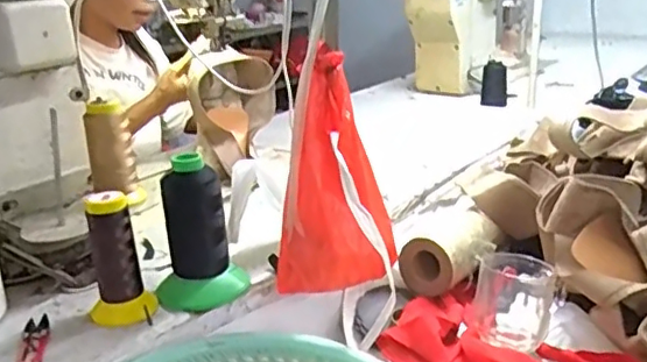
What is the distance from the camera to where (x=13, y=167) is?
0.74 m

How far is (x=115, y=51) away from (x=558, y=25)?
153.0cm

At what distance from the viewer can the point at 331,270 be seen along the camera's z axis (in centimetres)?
60.3

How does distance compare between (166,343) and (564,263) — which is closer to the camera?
(166,343)

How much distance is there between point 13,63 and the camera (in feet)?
2.21

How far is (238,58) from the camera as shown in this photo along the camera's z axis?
3.210 ft

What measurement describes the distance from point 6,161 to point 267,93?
417 millimetres

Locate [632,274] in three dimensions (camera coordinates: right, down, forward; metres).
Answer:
(0.299, 0.090, 0.640)

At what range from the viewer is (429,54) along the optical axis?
1546 mm

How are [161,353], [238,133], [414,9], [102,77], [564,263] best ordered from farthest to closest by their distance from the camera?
[414,9] > [102,77] > [238,133] > [564,263] > [161,353]

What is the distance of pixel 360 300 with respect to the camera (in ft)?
2.40

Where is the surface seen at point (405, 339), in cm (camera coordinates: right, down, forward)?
(7.9, 15.4, 64.5)

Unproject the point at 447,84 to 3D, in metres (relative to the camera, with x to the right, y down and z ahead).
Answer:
(0.291, -0.228, 1.557)

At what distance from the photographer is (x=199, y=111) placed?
3.244 feet

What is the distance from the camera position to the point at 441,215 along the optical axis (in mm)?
898

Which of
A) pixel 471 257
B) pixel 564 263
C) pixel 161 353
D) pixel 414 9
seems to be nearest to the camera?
pixel 161 353

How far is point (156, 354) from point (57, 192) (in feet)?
0.84

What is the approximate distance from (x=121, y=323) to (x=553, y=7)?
1.97 meters

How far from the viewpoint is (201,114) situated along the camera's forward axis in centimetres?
99.1

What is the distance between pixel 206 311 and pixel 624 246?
1.325 ft

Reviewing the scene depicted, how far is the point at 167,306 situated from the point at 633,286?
427 millimetres

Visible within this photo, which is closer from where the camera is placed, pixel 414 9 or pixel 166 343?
pixel 166 343

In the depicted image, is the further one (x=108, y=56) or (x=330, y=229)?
(x=108, y=56)
